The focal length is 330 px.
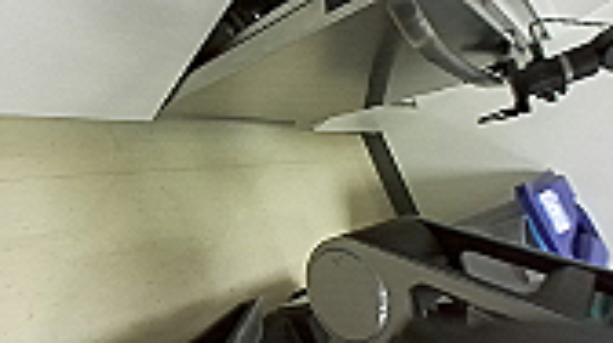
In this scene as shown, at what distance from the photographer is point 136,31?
55.4 centimetres

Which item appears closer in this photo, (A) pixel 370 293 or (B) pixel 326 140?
(A) pixel 370 293

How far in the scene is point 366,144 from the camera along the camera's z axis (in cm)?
175.1

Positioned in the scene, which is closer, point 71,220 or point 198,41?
point 198,41

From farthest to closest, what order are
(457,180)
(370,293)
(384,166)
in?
(384,166)
(457,180)
(370,293)

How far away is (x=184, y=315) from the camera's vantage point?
81.4 centimetres

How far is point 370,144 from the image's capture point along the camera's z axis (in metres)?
1.730

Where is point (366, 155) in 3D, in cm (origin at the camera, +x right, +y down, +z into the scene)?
(31.8, -8.7, 174.2)

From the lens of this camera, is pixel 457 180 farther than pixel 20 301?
Yes

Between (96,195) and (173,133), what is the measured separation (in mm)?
288

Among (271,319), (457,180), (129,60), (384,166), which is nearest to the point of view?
(129,60)

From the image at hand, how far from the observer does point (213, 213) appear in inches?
38.58

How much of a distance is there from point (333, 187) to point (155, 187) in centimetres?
75.0

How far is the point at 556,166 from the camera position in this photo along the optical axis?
1.193 metres

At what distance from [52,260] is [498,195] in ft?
4.769

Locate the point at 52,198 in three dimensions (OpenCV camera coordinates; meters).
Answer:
(-0.565, 0.061, 0.738)

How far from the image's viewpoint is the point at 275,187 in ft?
3.914

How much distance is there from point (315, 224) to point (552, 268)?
89.4 cm

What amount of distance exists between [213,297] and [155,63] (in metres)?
0.595

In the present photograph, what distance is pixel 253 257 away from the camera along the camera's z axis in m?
1.007

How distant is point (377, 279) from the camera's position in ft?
1.293

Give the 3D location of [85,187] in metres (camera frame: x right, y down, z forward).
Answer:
(-0.524, 0.039, 0.787)

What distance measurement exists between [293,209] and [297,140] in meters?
0.328
